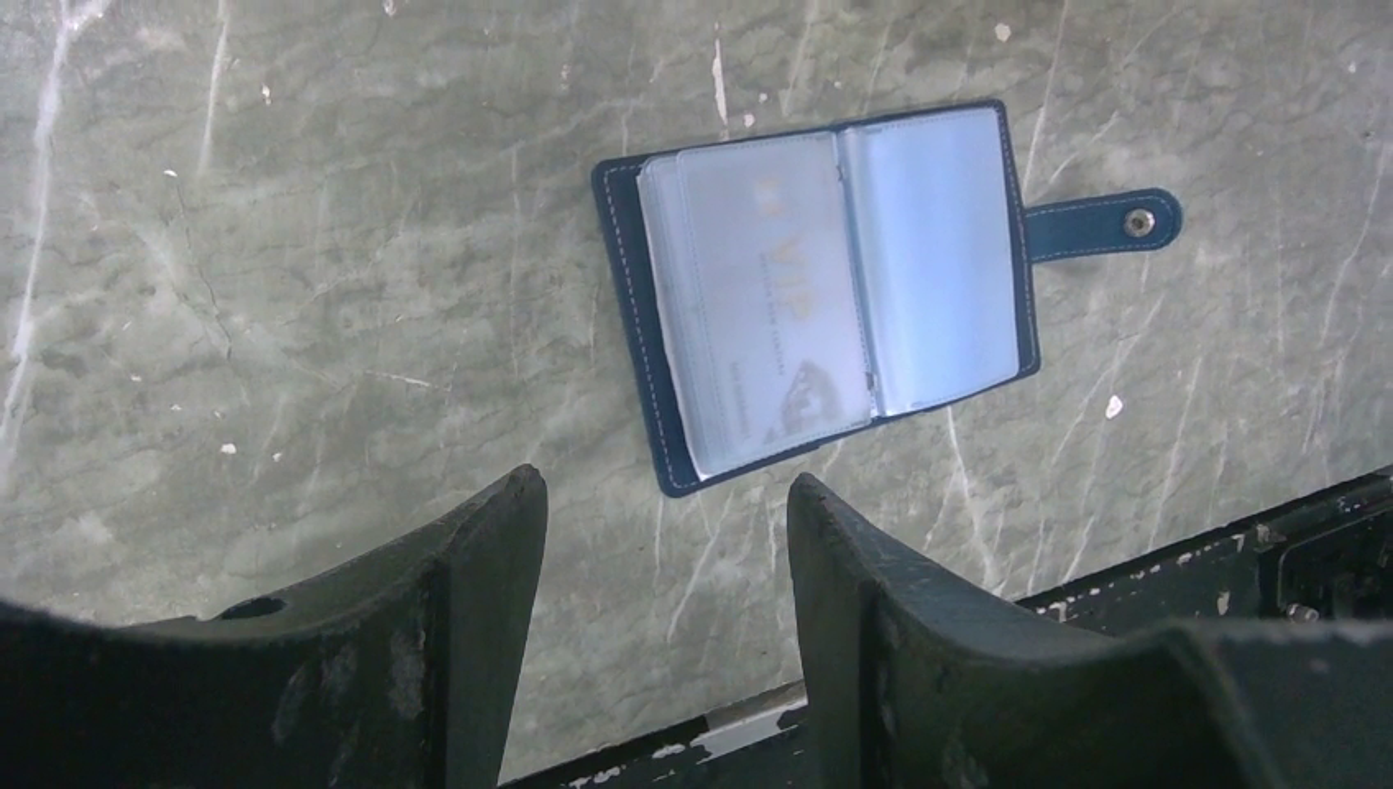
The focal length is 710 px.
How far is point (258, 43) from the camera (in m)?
0.172
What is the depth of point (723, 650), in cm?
24.3
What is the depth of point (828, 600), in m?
0.103
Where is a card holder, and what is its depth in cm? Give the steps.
Position in the image: (930, 327)
Edges: (869, 119), (932, 407)
Span in the image = √((932 − 869)² + (407 − 119)²) = 295 px
Physical span ≈ 9.9 cm
Depth = focal length × physical span / span in the image = 710 × 9.9 / 295 = 23.8 cm
